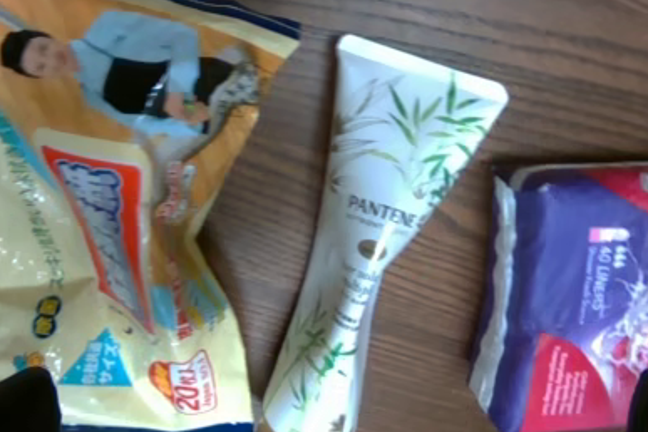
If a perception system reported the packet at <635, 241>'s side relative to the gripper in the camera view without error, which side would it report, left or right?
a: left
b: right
b
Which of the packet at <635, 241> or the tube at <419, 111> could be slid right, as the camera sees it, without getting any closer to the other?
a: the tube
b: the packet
b
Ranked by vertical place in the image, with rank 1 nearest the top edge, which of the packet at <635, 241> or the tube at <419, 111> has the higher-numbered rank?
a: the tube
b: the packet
b
